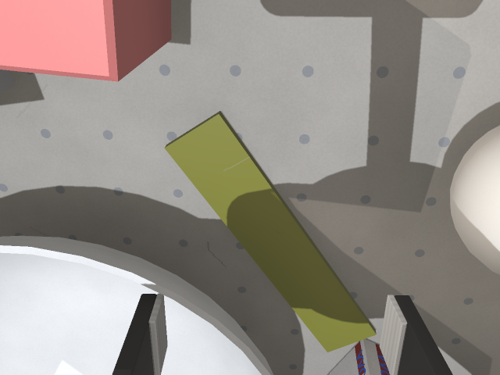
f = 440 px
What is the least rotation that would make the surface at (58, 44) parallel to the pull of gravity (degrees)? about 90 degrees
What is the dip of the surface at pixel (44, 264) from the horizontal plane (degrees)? about 27 degrees
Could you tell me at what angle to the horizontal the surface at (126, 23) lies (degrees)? about 90 degrees
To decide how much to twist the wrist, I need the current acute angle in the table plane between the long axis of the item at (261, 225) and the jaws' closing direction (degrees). about 56 degrees
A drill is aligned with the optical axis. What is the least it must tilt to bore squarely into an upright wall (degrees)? about 60 degrees
